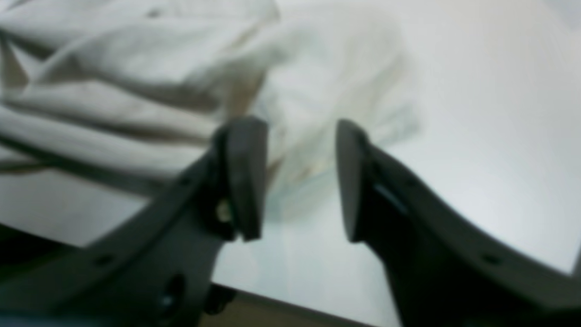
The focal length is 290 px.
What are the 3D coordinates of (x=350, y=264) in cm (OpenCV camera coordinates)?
(4.4, 7.4, 21.4)

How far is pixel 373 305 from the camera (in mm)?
215

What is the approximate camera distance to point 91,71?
0.622 ft

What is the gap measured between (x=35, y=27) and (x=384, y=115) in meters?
0.239

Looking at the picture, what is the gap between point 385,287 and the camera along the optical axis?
0.213 metres

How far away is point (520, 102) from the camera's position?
17.8 cm

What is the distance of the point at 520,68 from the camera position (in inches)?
6.94

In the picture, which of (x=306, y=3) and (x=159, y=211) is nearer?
(x=159, y=211)

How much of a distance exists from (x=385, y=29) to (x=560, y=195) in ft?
0.512

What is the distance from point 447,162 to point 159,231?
0.183m

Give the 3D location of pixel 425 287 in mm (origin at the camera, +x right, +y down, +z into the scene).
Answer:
(32, 29, 67)

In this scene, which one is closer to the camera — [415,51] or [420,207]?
[420,207]

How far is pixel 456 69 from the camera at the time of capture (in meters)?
0.185

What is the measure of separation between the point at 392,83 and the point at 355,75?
25 millimetres

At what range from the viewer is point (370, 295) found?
21.5cm

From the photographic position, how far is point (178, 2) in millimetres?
204

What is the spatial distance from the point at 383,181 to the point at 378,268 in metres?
0.152

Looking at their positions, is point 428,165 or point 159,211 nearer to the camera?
point 159,211

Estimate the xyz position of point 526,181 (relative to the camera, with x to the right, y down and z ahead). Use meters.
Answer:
(0.153, 0.011, 0.182)

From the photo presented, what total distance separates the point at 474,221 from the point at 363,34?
5.70 inches

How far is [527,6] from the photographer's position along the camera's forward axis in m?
0.173
